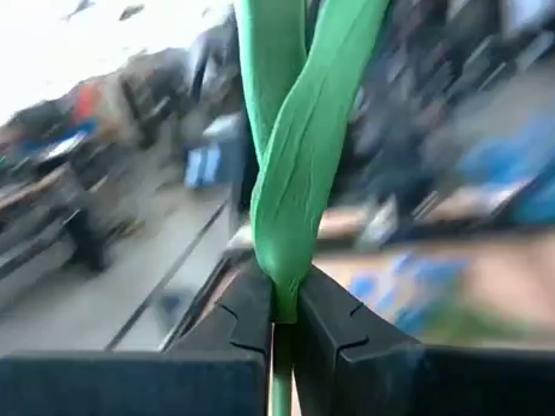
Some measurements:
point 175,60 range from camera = 437 centimetres
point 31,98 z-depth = 385 centimetres
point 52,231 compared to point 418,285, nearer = point 418,285
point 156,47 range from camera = 430 centimetres
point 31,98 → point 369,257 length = 435 centimetres
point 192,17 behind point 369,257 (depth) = 358 centimetres
